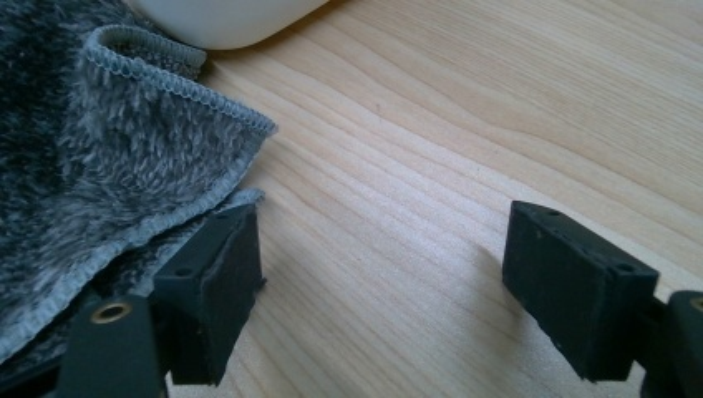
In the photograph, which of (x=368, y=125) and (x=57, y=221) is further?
(x=368, y=125)

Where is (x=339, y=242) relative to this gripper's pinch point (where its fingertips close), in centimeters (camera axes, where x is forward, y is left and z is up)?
(1.4, 1.3, -0.9)

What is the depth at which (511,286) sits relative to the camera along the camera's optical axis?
104 millimetres

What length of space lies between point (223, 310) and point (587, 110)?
153 millimetres

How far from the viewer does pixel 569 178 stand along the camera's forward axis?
133 mm

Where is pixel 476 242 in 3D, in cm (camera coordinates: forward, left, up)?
(12.4, -4.3, -1.5)

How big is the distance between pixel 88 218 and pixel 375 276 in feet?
0.307

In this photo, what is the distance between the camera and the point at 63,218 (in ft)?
0.370

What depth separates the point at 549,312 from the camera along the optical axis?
0.077 metres

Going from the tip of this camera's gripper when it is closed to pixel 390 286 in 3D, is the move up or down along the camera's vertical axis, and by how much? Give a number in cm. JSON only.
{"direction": "down", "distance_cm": 2.2}

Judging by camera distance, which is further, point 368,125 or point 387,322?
point 368,125

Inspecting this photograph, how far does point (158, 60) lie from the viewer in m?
0.138

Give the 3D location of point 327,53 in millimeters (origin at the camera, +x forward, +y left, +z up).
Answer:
(162, 11, 65)

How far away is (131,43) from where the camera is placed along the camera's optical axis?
0.128 m

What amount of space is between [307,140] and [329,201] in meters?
0.028

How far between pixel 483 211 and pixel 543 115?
5.1cm

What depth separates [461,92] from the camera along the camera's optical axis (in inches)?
5.95

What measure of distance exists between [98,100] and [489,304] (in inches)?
5.74

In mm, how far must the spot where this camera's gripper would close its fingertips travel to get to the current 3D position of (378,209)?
18

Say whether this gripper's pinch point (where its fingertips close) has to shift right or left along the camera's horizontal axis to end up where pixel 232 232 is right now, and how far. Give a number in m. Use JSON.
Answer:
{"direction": "left", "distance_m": 0.035}

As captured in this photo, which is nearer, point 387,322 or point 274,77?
point 387,322

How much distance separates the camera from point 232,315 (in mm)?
77

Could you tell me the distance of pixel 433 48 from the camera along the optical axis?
160 mm

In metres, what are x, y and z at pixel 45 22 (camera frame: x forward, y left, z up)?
(0.129, 0.109, 0.063)

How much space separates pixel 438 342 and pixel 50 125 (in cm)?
15.4
